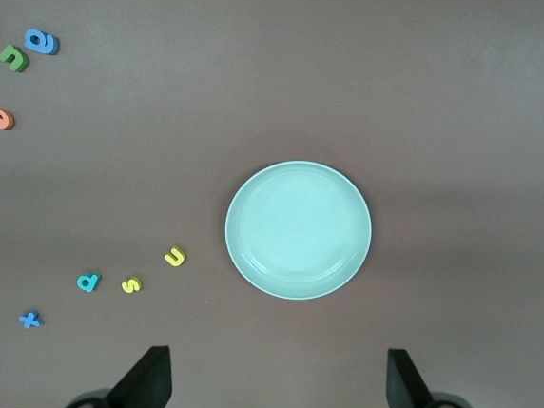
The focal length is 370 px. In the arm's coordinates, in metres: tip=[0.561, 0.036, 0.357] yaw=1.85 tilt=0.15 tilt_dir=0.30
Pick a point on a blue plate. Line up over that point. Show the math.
Blue plate: pixel (299, 225)
Spot straight below the gripper: (294, 198)
Gap right in the image ~ 0.005 m
Gap up in the image ~ -0.040 m
Image right, in the arm's axes = (cos(yaw), sin(yaw)) = (cos(1.85), sin(1.85)) = (-0.276, 0.961)
Image up, in the arm's axes = (-sin(yaw), cos(yaw)) = (-0.961, -0.276)
Move = gap right * image right + gap up * image up = 0.005 * (-0.276, 0.961) + (-0.040) * (-0.961, -0.276) = (0.037, 0.016) m
Target = tip + move = (0.561, 0.036) + (0.037, 0.016) = (0.598, 0.052) m
Distance to move = sqrt(0.037**2 + 0.016**2) = 0.040 m
Lined up already (within 0.02 m)? 0.040 >= 0.02, so no
